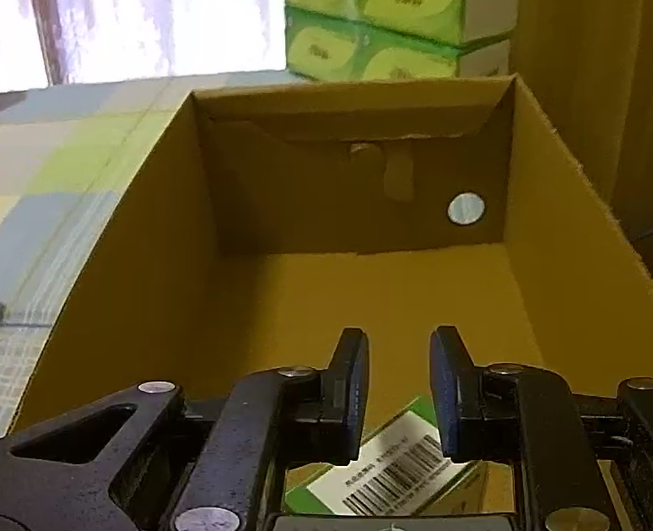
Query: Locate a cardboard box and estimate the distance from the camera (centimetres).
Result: (571, 187), 28.2 centimeters
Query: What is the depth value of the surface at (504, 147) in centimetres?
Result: 39.9 centimeters
